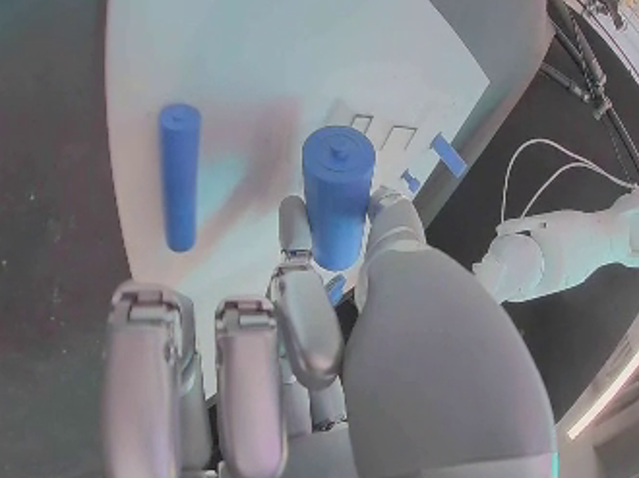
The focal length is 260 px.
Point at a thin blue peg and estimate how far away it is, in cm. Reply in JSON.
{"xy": [181, 177], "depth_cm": 7.6}
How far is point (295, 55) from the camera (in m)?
0.093
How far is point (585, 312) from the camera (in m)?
0.748
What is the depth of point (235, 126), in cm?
9.6
